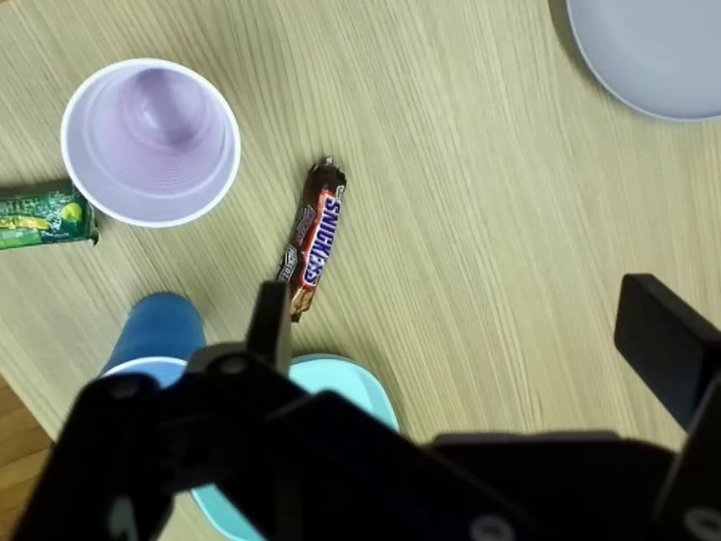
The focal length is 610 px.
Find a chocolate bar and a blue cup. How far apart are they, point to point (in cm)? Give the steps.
Chocolate bar: pixel (306, 254), depth ≈ 46.3 cm
Blue cup: pixel (162, 337), depth ≈ 41.4 cm
Gap across the image ≈ 11.0 cm
Depth gap = 46.3 - 41.4 = 4.9 cm
Straight-line distance = sqrt(gap across the image^2 + depth gap^2) = sqrt(11.0^2 + 4.9^2) = 12.0 cm
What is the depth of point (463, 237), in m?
0.517
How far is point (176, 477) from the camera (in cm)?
11.6
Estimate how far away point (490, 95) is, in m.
0.473
